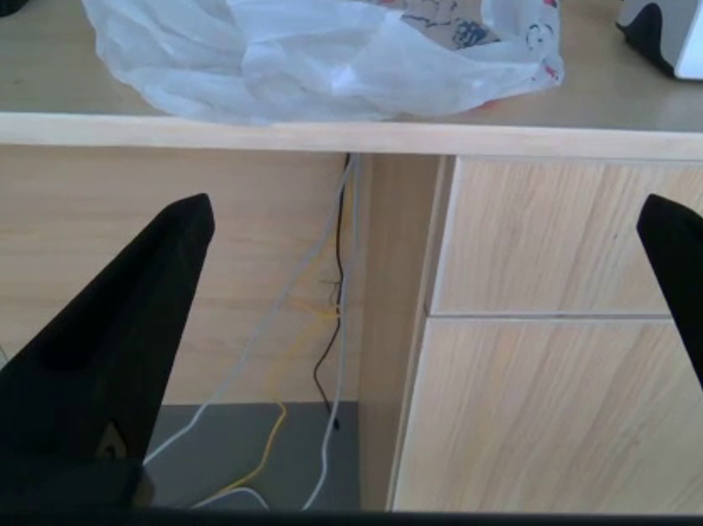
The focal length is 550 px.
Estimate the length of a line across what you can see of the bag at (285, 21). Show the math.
Actual size: about 28.9 cm
Endpoints: (91, 21), (559, 21)
Size in pixels = 559 - 91 = 468 px
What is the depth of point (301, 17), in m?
0.201
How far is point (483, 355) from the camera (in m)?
0.406
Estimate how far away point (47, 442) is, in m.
0.066
